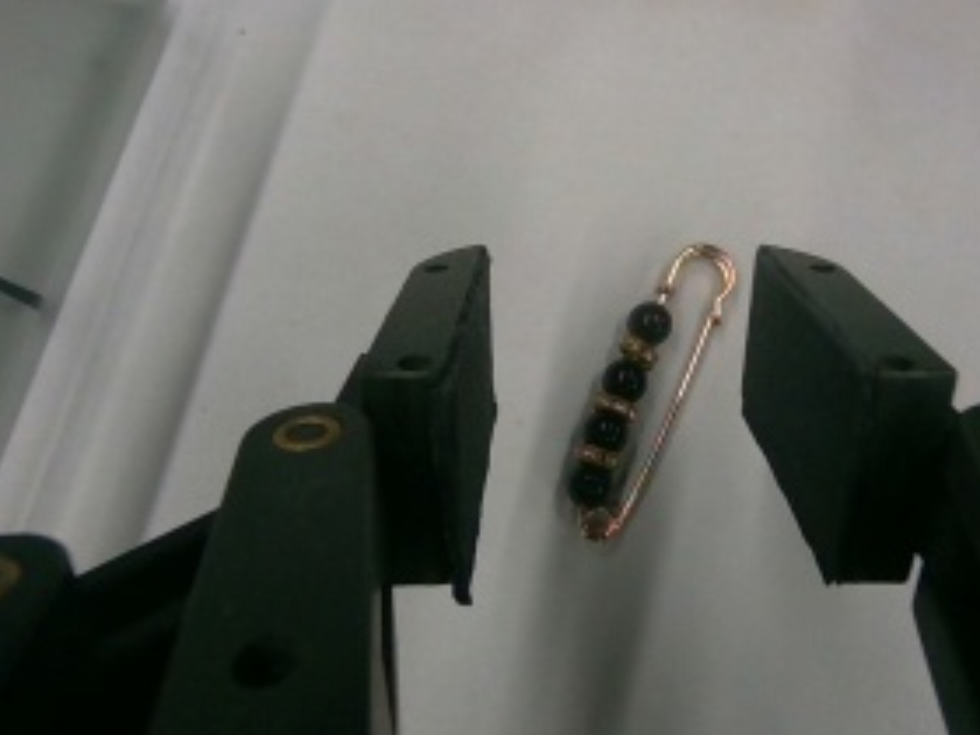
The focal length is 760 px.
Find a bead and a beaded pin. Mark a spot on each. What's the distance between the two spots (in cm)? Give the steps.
Bead: pixel (652, 323), depth ≈ 13.2 cm
Beaded pin: pixel (600, 449), depth ≈ 12.6 cm
Offset across the image ≈ 2.3 cm
Depth offset = 13.2 − 12.6 = 0.6 cm
Total distance = √(offset across the image² + depth offset²) = √(2.3² + 0.6²) = 2.4 cm
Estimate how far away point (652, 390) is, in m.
0.134
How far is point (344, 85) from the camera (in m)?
0.144
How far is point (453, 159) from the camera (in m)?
0.142
